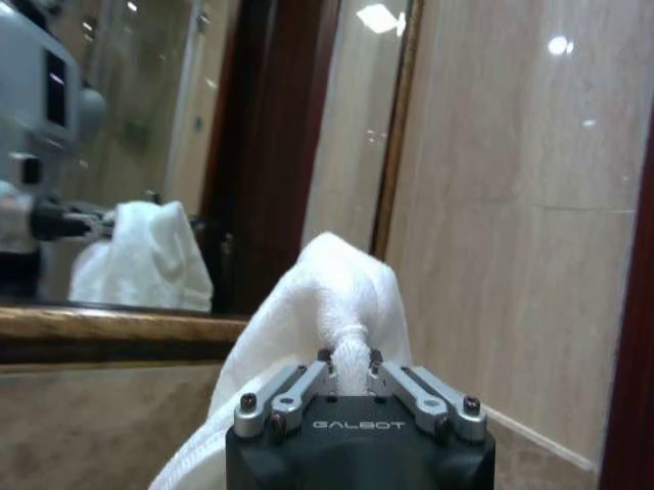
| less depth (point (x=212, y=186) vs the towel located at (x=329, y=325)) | The towel located at (x=329, y=325) |
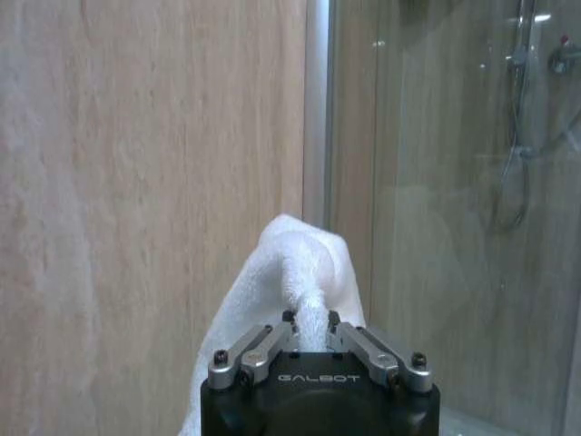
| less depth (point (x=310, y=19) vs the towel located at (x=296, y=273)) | The towel located at (x=296, y=273) |
